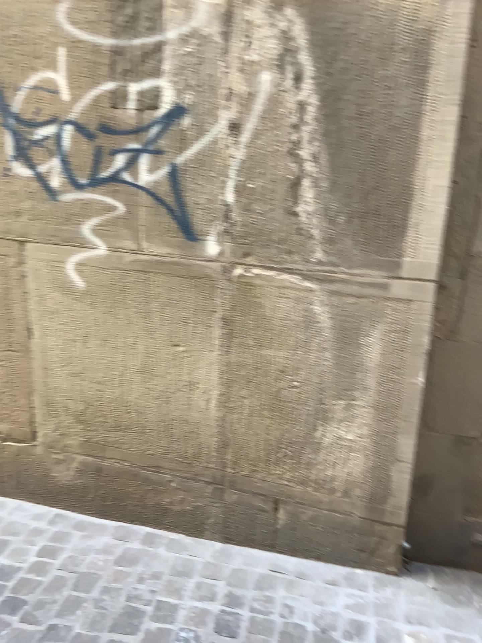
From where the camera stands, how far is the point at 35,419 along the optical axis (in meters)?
2.33

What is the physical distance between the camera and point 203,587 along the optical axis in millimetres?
1949

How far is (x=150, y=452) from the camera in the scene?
7.19 feet

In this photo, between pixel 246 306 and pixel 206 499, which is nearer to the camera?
pixel 246 306

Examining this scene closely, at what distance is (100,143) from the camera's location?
1.90 m

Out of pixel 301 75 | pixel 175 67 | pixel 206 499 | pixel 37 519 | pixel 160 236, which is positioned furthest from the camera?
pixel 37 519

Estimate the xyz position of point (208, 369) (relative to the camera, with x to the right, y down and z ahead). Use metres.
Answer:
(-0.13, 0.19, 2.01)

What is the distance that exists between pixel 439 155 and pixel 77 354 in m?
1.52

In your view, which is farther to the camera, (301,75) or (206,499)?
(206,499)

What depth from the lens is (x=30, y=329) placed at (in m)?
2.21

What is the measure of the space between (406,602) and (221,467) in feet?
2.67

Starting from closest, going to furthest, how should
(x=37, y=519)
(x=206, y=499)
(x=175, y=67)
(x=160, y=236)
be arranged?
(x=175, y=67) → (x=160, y=236) → (x=206, y=499) → (x=37, y=519)

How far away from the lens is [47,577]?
2.01m

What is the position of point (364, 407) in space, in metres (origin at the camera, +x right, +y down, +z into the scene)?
(0.43, 0.31, 1.87)

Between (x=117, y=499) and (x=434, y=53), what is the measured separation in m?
2.03

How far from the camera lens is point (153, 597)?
74.7 inches

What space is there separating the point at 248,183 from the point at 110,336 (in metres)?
0.81

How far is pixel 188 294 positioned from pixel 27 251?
0.69 m

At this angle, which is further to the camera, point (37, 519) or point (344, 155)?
point (37, 519)

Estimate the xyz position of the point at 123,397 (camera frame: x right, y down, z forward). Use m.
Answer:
(-0.48, 0.31, 2.16)

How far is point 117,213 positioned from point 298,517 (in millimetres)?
1336

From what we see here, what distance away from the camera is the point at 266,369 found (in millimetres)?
1940

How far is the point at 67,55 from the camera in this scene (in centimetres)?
185
